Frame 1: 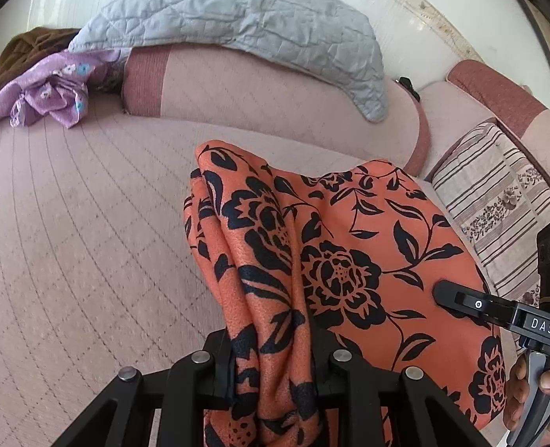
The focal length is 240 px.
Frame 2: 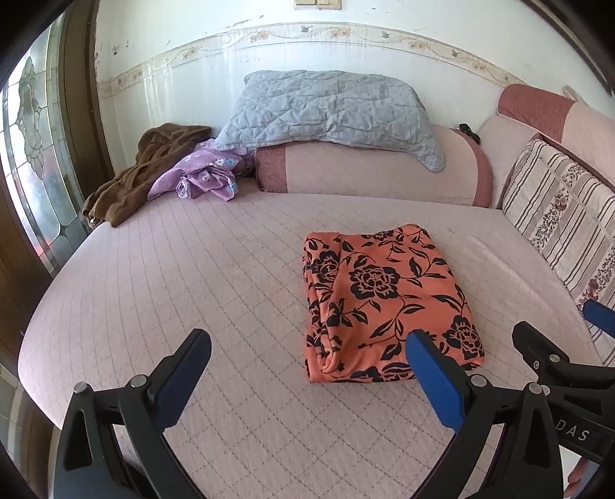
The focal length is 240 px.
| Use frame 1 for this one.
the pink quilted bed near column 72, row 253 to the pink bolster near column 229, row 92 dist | 38.0 centimetres. |
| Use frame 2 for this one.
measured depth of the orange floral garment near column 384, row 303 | 29.5 centimetres. |
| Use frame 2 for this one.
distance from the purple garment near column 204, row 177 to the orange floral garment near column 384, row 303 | 54.1 centimetres. |
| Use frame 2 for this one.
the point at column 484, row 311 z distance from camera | 32.9 centimetres. |
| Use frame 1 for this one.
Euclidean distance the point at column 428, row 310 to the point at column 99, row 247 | 28.3 centimetres. |
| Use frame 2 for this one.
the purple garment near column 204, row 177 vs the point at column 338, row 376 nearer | The point at column 338, row 376. |
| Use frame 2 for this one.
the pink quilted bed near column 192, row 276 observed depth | 38.7 centimetres. |
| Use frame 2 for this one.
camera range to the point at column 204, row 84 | 70.2 centimetres. |
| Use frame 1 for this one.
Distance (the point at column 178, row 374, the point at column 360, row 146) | 58.0 centimetres. |
